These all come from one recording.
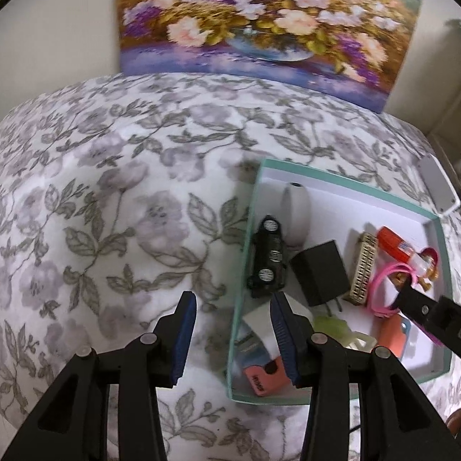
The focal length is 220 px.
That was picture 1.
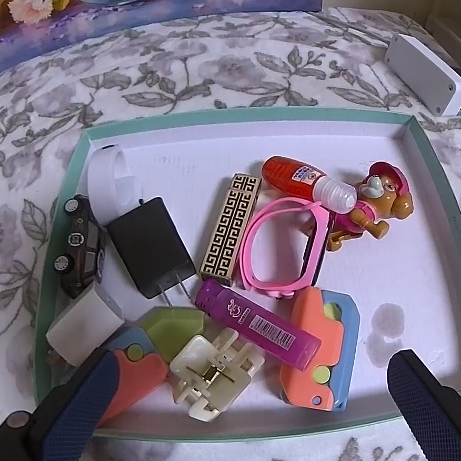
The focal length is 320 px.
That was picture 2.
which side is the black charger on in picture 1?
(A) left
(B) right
B

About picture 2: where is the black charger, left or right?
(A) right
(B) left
B

